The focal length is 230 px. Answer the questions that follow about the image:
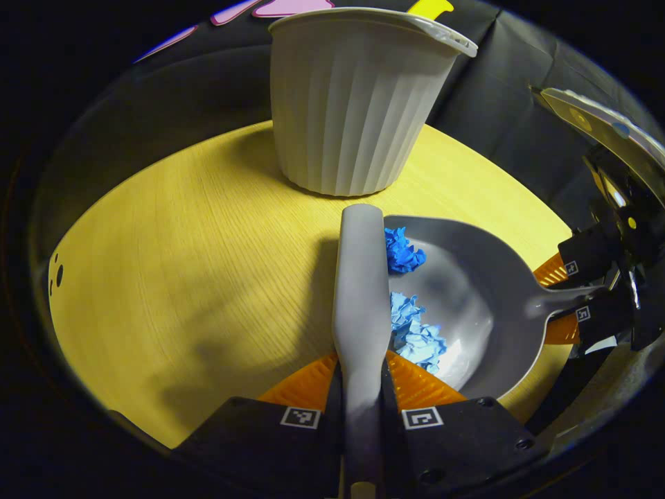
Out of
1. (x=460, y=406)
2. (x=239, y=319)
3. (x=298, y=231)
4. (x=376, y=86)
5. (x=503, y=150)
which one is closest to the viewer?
(x=460, y=406)

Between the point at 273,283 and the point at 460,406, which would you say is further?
the point at 273,283

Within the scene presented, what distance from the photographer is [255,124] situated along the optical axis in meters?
0.386

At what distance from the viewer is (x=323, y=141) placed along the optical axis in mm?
199

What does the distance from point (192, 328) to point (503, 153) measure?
843 mm

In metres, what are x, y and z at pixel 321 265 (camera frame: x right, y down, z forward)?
(-0.011, 0.019, 0.222)

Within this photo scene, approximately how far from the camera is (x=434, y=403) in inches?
2.81

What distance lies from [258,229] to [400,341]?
0.648 feet

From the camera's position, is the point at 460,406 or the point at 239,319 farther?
the point at 239,319

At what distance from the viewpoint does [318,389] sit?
95 mm

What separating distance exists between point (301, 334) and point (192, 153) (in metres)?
0.417

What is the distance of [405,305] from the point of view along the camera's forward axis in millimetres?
168

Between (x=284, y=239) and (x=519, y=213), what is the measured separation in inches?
16.04

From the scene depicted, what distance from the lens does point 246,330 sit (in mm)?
179

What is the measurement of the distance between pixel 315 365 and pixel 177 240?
0.763 feet

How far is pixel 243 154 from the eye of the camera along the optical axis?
331 millimetres

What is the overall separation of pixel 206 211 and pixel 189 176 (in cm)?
11.6

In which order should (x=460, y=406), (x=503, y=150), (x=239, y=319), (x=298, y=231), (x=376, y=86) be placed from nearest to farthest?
(x=460, y=406), (x=376, y=86), (x=239, y=319), (x=298, y=231), (x=503, y=150)

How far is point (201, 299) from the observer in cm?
19.2

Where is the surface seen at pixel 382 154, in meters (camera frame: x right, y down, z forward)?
(0.050, -0.117, 0.216)

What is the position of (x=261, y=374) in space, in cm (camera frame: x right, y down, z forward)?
(-6.6, 12.0, 15.6)

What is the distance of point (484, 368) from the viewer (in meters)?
0.139

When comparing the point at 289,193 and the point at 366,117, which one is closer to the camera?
the point at 366,117
